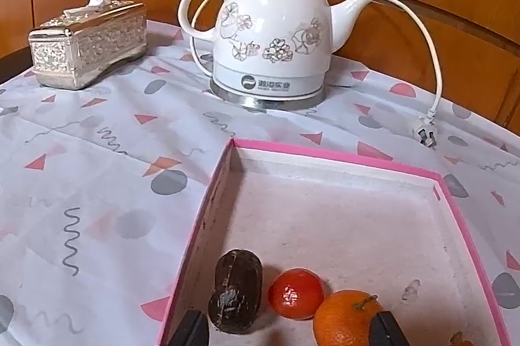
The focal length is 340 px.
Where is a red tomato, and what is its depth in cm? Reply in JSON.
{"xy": [296, 293], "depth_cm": 17.9}
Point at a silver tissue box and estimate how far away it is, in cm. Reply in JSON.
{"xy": [90, 41], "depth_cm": 36.1}
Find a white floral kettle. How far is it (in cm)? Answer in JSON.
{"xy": [277, 27], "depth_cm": 32.4}
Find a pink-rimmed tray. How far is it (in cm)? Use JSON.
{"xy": [401, 237], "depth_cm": 25.5}
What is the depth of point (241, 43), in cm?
33.8
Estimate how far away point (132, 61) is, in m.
0.461
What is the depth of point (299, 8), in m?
0.320
